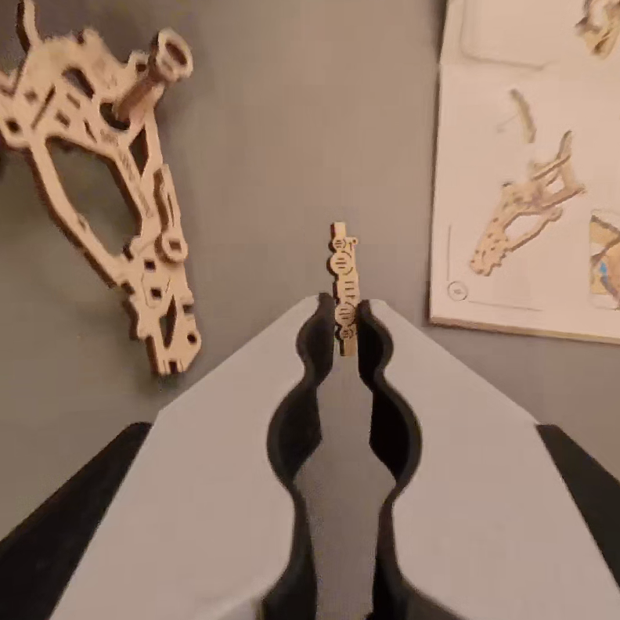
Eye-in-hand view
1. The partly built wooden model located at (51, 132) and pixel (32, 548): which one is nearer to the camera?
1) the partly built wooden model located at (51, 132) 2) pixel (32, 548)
2
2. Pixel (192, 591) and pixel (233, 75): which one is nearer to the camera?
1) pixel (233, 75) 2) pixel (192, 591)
2
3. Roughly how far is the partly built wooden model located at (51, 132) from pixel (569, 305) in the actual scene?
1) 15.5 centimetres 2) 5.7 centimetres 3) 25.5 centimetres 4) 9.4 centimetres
1
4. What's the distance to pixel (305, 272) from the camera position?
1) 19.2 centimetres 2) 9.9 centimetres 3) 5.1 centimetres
1
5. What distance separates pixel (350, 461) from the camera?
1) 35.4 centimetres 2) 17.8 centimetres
2
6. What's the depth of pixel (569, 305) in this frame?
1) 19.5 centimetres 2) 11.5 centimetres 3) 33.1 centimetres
1
